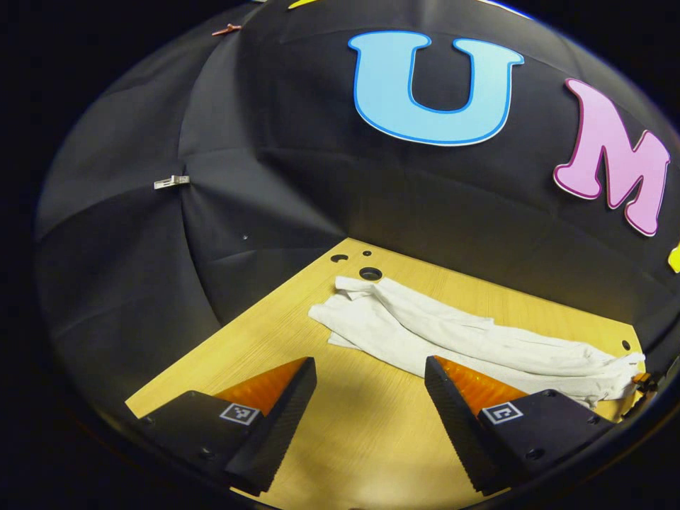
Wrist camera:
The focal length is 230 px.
Operator: Give me the depth of the white trousers located at (469, 340).
(1) 0.217 metres
(2) 0.307 metres
Robot: 2
Operator: The wooden table located at (370, 425) is how far from the black cloth wall located at (271, 176)?
(1) 0.654 metres
(2) 0.337 metres
Robot: 1
Operator: Distance of the point at (326, 142) from the lens?
(1) 0.451 metres
(2) 1.278 metres
(3) 0.759 metres
(4) 0.268 metres
Robot: 1
Operator: Measured from the camera, is the wooden table located at (370, 425) farther than the black cloth wall located at (271, 176)?
(1) Yes
(2) No
Robot: 2
